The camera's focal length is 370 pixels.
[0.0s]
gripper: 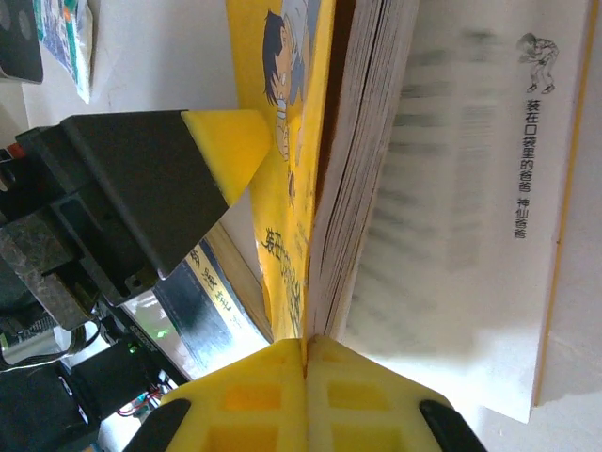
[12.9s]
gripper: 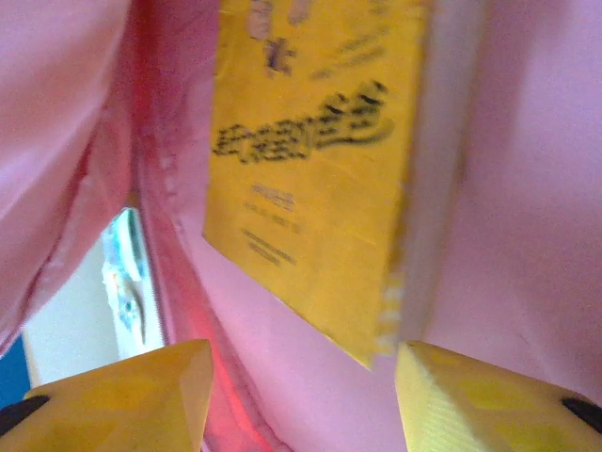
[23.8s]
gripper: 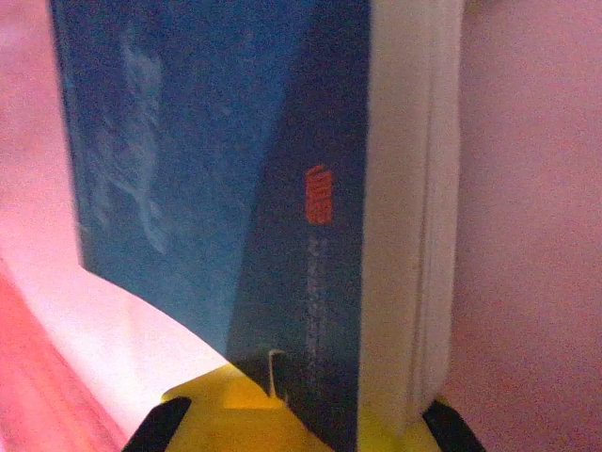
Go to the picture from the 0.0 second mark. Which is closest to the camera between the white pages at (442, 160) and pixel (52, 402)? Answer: the white pages at (442, 160)
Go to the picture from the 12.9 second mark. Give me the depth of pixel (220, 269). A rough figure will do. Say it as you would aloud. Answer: twenty-three centimetres
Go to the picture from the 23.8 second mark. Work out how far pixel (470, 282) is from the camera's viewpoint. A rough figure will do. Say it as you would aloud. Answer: ten centimetres
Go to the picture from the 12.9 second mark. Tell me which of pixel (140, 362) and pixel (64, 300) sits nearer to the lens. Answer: pixel (140, 362)
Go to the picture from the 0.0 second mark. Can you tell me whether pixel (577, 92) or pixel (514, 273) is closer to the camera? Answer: pixel (577, 92)
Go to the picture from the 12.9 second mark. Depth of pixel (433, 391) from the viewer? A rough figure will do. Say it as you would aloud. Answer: seven centimetres
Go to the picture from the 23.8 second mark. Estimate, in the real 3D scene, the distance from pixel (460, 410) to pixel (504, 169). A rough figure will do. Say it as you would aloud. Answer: seven centimetres
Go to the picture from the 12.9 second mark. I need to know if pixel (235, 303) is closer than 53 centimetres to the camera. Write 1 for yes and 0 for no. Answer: 1
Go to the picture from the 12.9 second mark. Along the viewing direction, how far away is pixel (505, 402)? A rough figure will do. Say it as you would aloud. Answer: seven centimetres
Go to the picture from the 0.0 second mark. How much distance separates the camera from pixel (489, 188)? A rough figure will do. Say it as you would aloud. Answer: thirteen centimetres
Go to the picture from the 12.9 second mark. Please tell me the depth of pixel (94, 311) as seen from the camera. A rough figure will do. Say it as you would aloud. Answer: sixty-six centimetres
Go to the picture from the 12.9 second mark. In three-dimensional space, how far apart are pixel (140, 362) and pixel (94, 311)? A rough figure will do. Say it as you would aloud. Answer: sixty-eight centimetres
